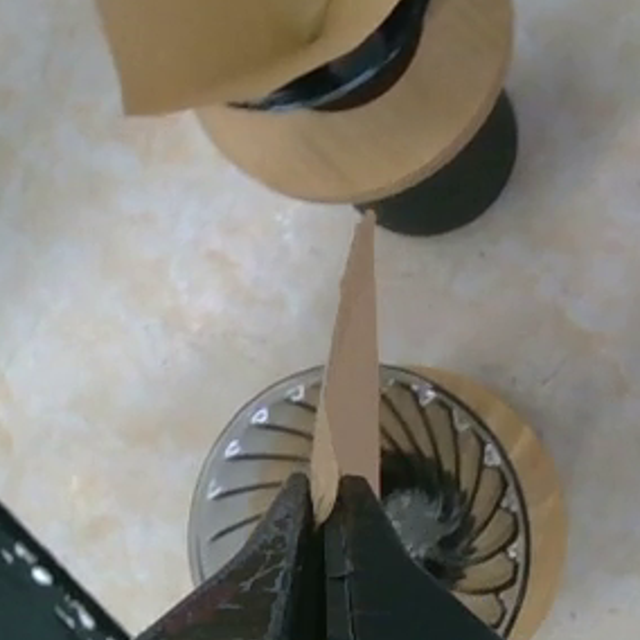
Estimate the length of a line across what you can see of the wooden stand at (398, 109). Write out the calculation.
Real size ≈ 9.6 cm
Edges: (298, 198), (513, 8)
Size in pixels = sqrt((513 - 298)^2 + (198 - 8)^2) = 287 px
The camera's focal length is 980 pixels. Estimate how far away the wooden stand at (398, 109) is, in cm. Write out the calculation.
Distance = focal length * real size / size in pixels = 980 * 9.6 / 287 = 32.8 cm
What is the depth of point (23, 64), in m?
0.553
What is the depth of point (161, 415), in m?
0.507
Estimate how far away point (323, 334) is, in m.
0.486
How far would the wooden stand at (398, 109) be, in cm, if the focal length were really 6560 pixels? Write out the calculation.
Distance = focal length * real size / size in pixels = 6560 * 9.6 / 287 = 219.4 cm
